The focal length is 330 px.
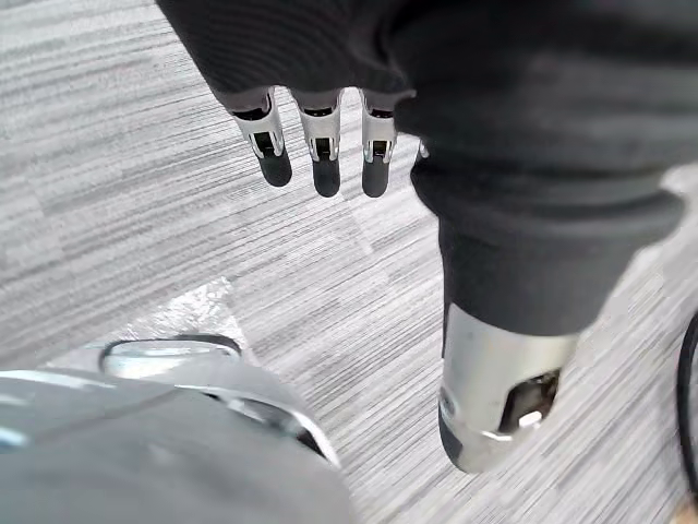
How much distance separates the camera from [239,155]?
23.76 inches

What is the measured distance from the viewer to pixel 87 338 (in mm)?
497

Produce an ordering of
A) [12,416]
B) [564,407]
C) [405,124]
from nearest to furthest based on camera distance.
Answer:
[405,124] → [12,416] → [564,407]

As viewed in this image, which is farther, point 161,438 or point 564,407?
point 564,407

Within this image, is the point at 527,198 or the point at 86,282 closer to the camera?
the point at 527,198

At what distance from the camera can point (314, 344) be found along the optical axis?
598mm

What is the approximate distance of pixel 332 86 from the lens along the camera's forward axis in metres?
0.088

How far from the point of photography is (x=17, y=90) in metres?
0.512

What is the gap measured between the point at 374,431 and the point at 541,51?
66.3 centimetres

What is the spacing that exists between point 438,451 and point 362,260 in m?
0.415

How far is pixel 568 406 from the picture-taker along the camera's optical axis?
78.2 centimetres

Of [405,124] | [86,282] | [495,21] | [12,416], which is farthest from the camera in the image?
[86,282]

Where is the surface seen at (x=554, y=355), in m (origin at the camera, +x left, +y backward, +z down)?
(-0.041, -0.068, 0.017)

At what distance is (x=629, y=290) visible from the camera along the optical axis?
921 mm

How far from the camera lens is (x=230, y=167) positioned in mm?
595

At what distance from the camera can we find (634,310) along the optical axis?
35.90 inches

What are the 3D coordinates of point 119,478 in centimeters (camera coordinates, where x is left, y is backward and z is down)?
(10.3, -14.2, 9.0)

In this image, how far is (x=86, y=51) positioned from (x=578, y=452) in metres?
1.282

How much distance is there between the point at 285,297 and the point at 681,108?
57.7 centimetres

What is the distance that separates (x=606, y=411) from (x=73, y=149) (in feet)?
4.077

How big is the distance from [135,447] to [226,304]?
0.417 m

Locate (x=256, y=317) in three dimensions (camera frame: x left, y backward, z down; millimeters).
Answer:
(175, -571, 79)

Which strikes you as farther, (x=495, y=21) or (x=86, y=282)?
(x=86, y=282)
